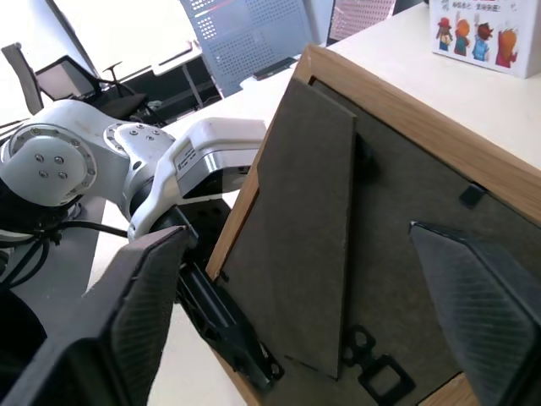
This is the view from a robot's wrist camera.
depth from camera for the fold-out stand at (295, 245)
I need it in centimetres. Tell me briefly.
The fold-out stand at (295, 245) has a depth from the camera of 13.5cm.
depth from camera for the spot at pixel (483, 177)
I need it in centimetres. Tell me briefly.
The spot at pixel (483, 177) has a depth from the camera of 9.0cm.
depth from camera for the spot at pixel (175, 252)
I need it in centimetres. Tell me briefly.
The spot at pixel (175, 252) has a depth from the camera of 9.2cm.
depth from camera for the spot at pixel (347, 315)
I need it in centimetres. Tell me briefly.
The spot at pixel (347, 315) has a depth from the camera of 12.9cm.
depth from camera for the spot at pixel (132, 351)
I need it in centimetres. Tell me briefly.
The spot at pixel (132, 351) has a depth from the camera of 6.4cm.
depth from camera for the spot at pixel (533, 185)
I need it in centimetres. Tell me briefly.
The spot at pixel (533, 185) has a depth from the camera of 8.3cm.
